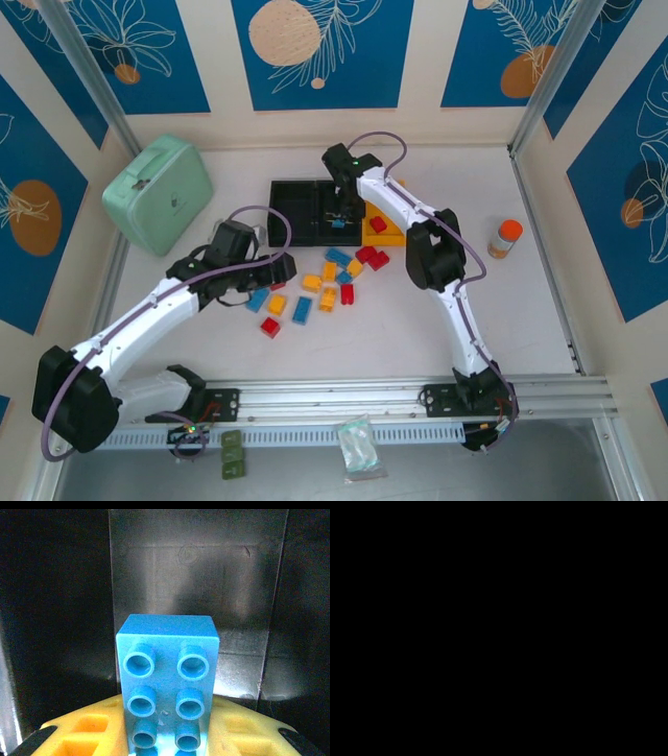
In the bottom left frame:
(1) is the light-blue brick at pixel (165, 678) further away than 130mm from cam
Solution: No
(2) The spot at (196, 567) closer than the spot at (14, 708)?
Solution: No
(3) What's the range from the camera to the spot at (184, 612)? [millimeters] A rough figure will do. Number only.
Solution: 123
